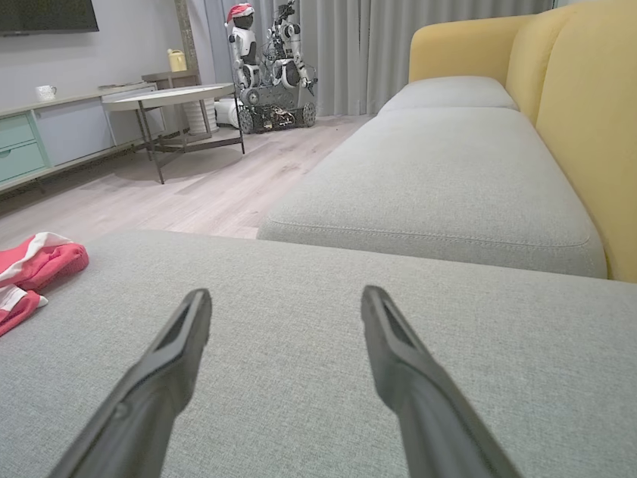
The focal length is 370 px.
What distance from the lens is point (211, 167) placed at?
7.841ft

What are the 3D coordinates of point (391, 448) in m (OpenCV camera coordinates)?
(0.045, 0.128, 0.223)

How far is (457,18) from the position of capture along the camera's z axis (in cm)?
327.9

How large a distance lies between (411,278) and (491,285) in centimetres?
7.6

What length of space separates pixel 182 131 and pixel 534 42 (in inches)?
113.67

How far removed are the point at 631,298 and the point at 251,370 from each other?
0.36 m

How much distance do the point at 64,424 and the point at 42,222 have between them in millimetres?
1917

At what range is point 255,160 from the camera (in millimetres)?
2452

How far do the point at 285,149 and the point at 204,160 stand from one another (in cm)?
56.5

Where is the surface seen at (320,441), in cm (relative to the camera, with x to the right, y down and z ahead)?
(0.1, 12.9, 22.9)

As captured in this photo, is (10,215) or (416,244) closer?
(416,244)

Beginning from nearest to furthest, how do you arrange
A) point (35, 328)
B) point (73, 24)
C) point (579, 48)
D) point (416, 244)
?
point (35, 328)
point (416, 244)
point (579, 48)
point (73, 24)

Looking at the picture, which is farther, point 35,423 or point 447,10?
point 447,10

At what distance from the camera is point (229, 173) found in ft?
7.30

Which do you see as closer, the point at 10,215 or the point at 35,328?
the point at 35,328

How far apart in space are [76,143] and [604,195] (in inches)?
100.81

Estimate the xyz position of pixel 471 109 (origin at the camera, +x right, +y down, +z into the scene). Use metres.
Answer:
(0.532, -0.452, 1.400)

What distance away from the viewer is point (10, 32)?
1.96 m

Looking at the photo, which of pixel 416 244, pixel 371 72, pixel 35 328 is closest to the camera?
pixel 35 328

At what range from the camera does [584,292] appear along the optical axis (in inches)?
14.85

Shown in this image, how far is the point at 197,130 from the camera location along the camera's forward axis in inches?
135.57

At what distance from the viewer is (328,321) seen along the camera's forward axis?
33.4cm

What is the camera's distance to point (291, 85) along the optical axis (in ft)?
11.21
